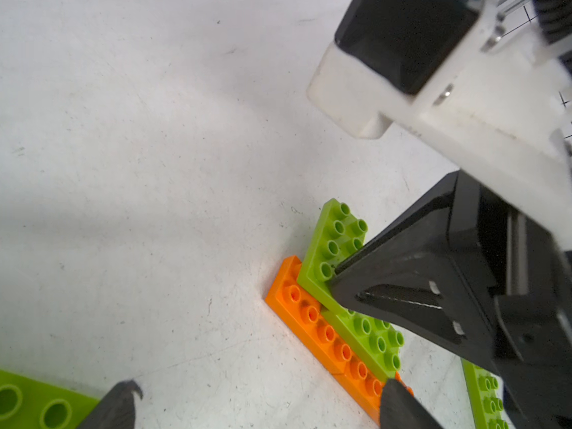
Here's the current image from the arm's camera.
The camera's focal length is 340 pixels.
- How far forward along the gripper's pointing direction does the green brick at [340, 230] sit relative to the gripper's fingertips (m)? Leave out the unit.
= 0.118
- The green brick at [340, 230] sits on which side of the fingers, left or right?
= right
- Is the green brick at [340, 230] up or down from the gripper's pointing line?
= down
